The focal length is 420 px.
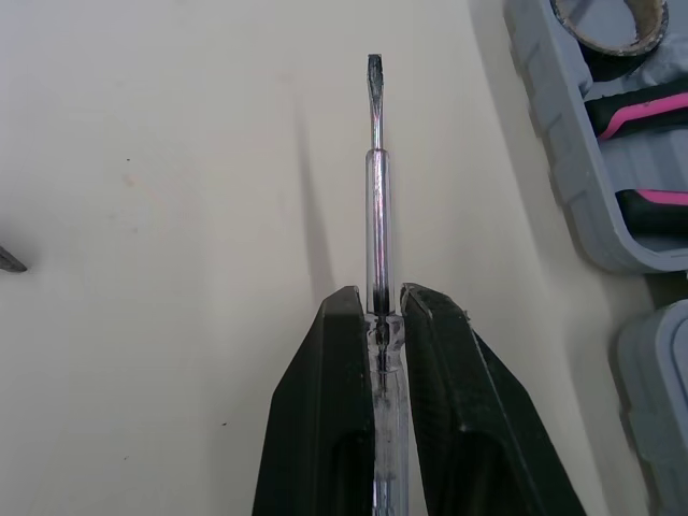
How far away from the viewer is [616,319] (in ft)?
0.419

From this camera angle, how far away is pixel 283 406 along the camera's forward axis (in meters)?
0.065

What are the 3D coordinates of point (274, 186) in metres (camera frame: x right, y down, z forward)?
(-0.022, -0.021, 0.128)

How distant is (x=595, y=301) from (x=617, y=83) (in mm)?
73

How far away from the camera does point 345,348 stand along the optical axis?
0.231ft

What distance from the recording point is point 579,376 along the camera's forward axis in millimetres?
121

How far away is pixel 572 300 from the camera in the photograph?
12.7cm

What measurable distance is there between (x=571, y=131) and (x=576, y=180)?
0.014 meters

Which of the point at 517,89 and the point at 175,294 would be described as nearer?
the point at 175,294

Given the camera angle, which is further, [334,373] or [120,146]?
[120,146]

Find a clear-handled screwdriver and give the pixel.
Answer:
[376, 182]

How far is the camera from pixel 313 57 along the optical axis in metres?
0.139

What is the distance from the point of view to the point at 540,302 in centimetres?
12.6

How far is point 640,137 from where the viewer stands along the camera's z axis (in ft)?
0.444

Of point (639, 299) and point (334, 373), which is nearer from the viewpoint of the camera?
point (334, 373)

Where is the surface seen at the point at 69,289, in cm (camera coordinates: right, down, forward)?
(-7.6, 0.9, 11.5)

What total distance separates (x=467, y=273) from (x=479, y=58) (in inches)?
3.00

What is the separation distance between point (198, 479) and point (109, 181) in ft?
0.285
